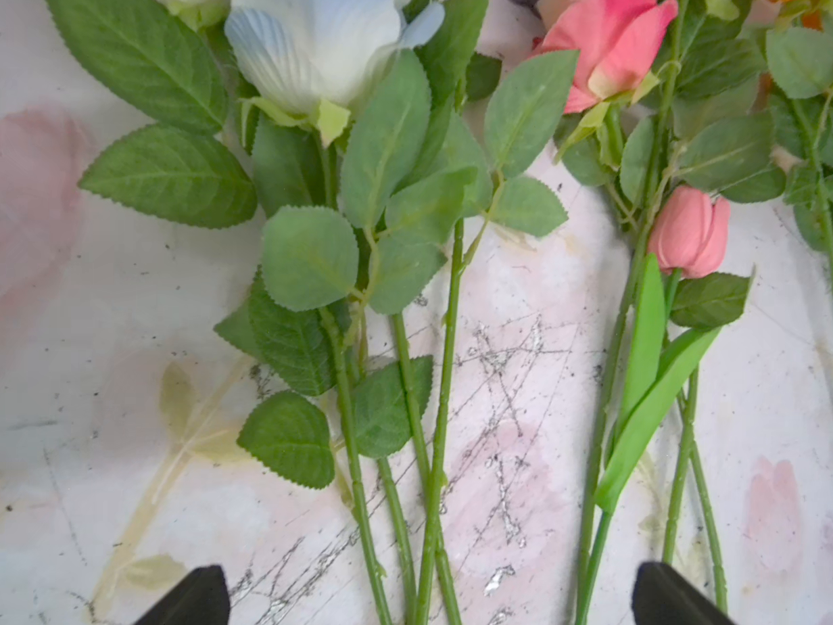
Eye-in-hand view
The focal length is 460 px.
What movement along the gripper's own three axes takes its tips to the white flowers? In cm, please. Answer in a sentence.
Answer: To land the fingertips on the white flowers, translate the gripper 3.2cm to the left, 10.2cm up and 9.9cm forward.
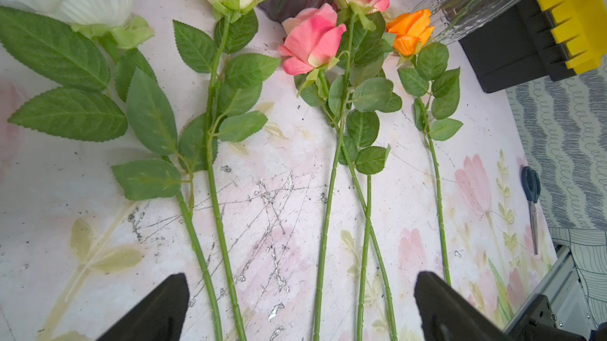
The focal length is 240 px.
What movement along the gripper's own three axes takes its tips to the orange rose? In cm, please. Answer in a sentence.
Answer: To land the fingertips on the orange rose, translate the gripper 15.5cm to the right, 7.1cm up and 32.2cm forward.
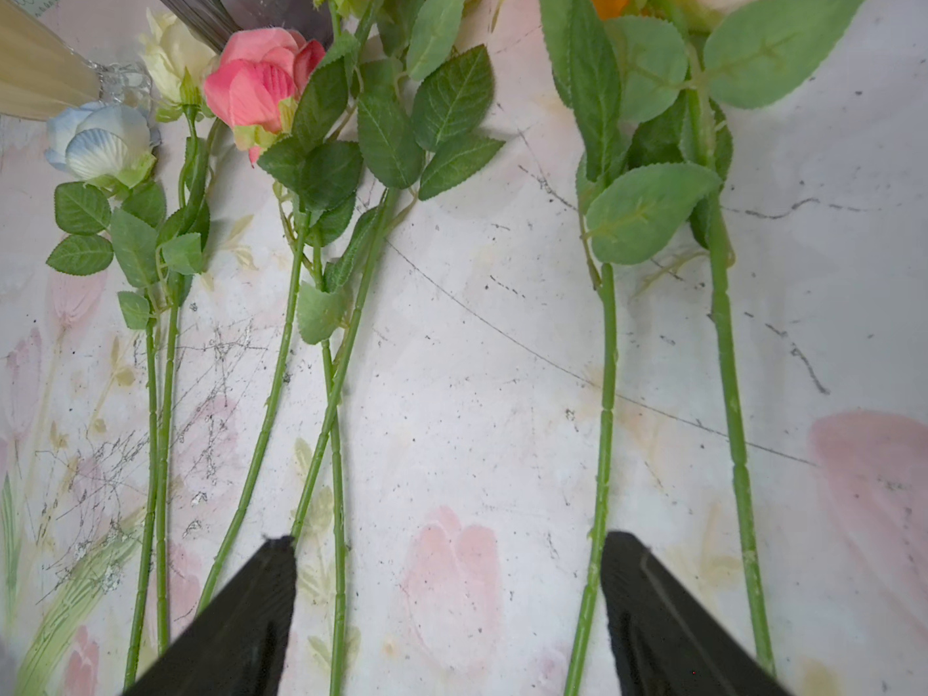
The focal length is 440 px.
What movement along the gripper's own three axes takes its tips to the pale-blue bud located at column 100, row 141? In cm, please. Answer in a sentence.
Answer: To land the fingertips on the pale-blue bud located at column 100, row 141, translate the gripper 27.5cm to the left, 4.2cm up and 30.0cm forward.
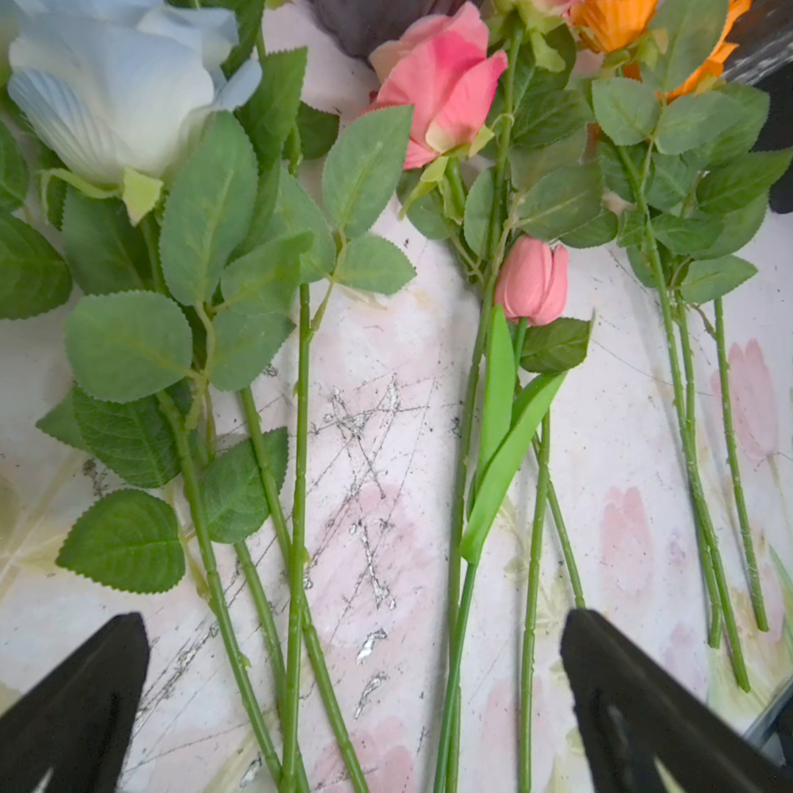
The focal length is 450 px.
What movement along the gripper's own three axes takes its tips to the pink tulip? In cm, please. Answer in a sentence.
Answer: To land the fingertips on the pink tulip, translate the gripper 9.1cm to the right, 3.0cm up and 16.3cm forward.
